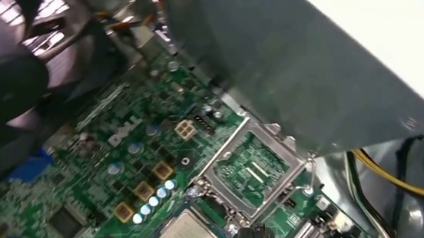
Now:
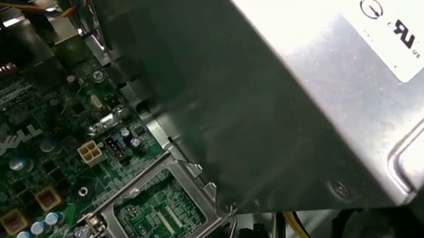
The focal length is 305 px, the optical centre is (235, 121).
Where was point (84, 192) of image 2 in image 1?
[186, 161]
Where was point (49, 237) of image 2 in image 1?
[170, 199]
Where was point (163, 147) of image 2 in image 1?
[239, 114]
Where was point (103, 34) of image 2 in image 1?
[171, 28]
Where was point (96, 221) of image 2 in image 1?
[202, 182]
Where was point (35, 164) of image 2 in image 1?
[145, 146]
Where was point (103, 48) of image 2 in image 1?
[169, 40]
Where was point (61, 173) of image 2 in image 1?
[165, 149]
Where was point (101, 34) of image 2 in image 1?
[169, 29]
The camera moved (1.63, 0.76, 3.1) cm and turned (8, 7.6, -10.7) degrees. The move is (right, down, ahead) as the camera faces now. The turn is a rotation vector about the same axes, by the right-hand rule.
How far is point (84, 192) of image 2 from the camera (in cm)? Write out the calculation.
Match in image 1: (186, 161)
Lens distortion: small
Corrected for the turn = (186, 161) rotated by (-8, -7.6, 10.7) degrees = (130, 193)
Disparity in x = 130 - 84 = 46 px
Pixels from centre = 130 - 235 = -105 px
Depth = (focal length · move right - pixels from centre · move ahead) / disparity = (305 · 1.63 - (-105) · 3.1) / 46 = (497.15 - (-325.5)) / 46 = 822.65 / 46 = 17.9 cm
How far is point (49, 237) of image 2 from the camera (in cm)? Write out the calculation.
Match in image 1: (170, 199)
Lens distortion: small
Corrected for the turn = (170, 199) rotated by (-8, -7.6, 10.7) degrees = (103, 232)
Disparity in x = 103 - 49 = 54 px
Pixels from centre = 103 - 235 = -132 px
Depth = (focal length · move right - pixels from centre · move ahead) / disparity = (305 · 1.63 - (-132) · 3.1) / 54 = (497.15 - (-409.2)) / 54 = 906.35 / 54 = 16.8 cm
